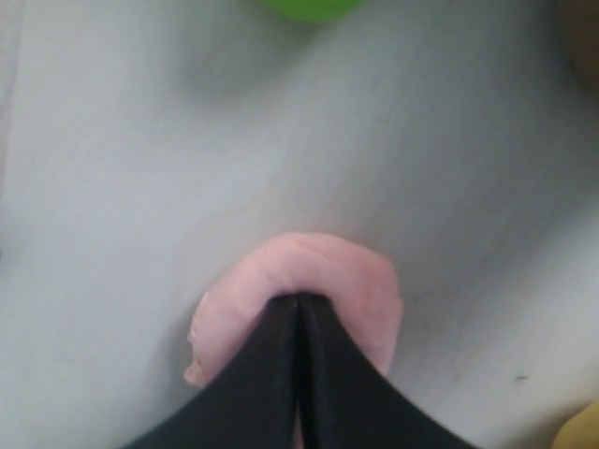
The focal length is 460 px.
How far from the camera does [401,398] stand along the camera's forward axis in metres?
0.073

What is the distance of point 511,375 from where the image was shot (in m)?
0.127

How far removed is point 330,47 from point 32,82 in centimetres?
6.1

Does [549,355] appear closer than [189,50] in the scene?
No

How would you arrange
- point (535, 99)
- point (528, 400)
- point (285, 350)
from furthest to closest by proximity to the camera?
point (528, 400) → point (535, 99) → point (285, 350)

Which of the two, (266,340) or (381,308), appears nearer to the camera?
(266,340)

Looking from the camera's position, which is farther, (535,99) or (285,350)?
(535,99)

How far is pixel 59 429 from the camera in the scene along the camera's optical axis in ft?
0.377

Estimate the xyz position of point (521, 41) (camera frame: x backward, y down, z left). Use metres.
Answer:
(-0.103, -0.036, -0.049)

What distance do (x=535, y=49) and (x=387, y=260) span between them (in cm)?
5.8

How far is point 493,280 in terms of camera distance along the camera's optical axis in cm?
11.8

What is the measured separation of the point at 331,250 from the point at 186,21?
5.9cm

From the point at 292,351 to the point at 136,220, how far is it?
45 mm

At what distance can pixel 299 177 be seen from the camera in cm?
10.5

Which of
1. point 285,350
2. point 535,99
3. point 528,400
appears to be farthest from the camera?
point 528,400

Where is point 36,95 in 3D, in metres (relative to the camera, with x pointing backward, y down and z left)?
(-0.094, -0.022, 0.053)

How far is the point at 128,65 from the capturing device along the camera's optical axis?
0.310 feet

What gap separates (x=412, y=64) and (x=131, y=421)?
4.31 inches

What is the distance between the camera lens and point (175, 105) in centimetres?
9.8

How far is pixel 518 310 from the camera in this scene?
122 mm

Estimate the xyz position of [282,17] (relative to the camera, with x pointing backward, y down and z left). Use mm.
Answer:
(-95, -38, 3)

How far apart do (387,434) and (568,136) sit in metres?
0.085

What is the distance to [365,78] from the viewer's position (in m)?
0.101
